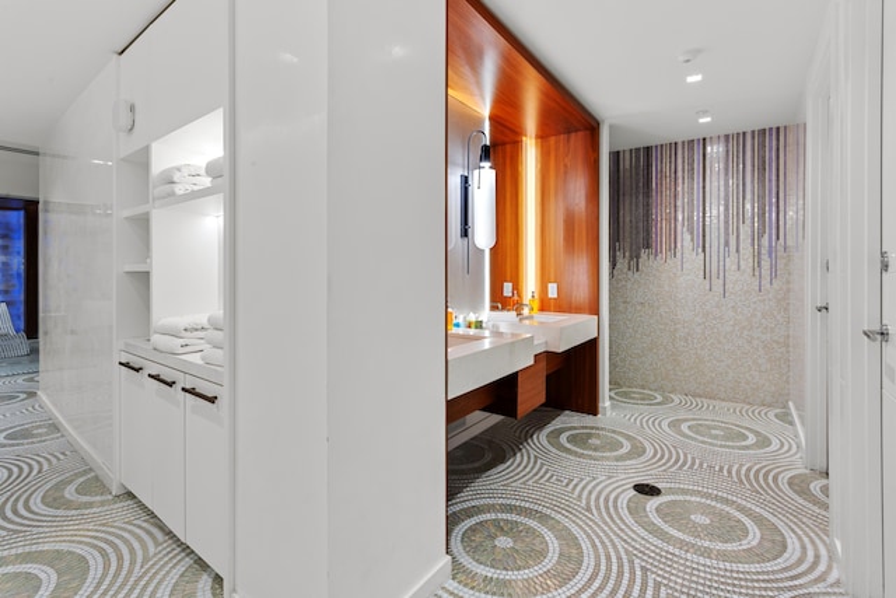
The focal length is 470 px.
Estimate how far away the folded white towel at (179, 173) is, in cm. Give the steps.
Opposite edges: (153, 178), (211, 178)
True span ≈ 26.1 cm
Span in the image = 211 - 153 = 58 px
Distance = focal length · true span / span in the image = 470 · 26.1 / 58 = 211.5 cm
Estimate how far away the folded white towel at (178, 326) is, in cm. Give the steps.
Opposite edges: (153, 326), (209, 326)
True span ≈ 24.6 cm
Span in the image = 209 - 153 = 56 px
Distance = focal length · true span / span in the image = 470 · 24.6 / 56 = 206.5 cm
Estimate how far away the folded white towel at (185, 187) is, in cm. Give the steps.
Opposite edges: (152, 189), (211, 179)
True span ≈ 26.3 cm
Span in the image = √((211 - 152)² + (189 - 179)²) = 60 px
Distance = focal length · true span / span in the image = 470 · 26.3 / 60 = 206.0 cm
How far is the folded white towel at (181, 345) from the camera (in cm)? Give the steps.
Opposite edges: (149, 340), (205, 348)
True span ≈ 23.8 cm
Span in the image = √((205 - 149)² + (348 - 340)²) = 57 px
Distance = focal length · true span / span in the image = 470 · 23.8 / 57 = 196.2 cm
